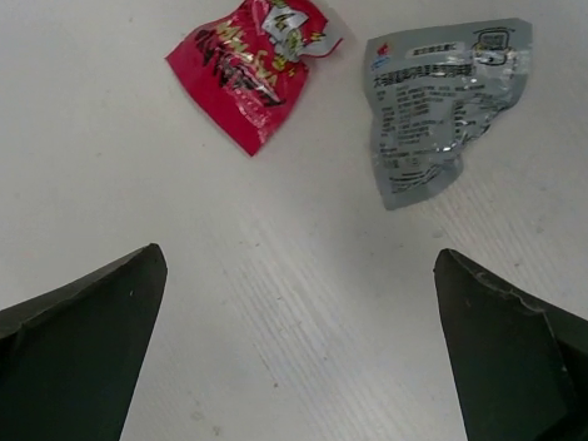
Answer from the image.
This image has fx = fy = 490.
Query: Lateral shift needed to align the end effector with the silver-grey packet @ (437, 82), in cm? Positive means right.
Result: +7
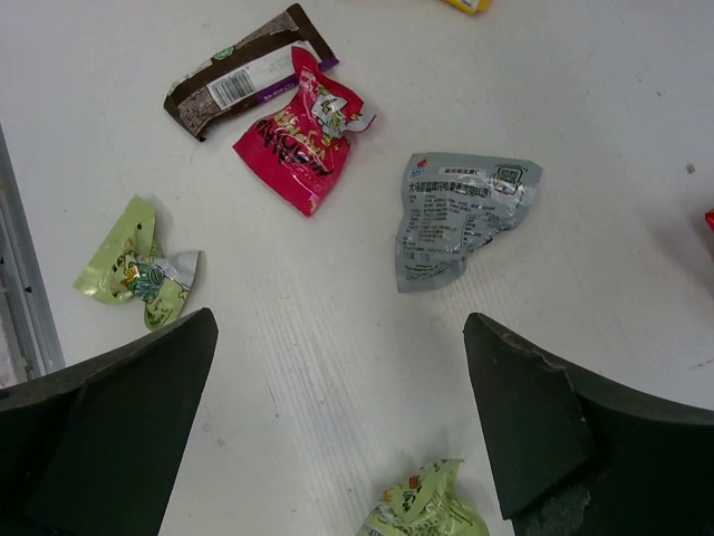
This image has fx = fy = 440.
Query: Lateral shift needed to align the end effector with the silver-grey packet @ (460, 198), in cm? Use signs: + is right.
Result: +7
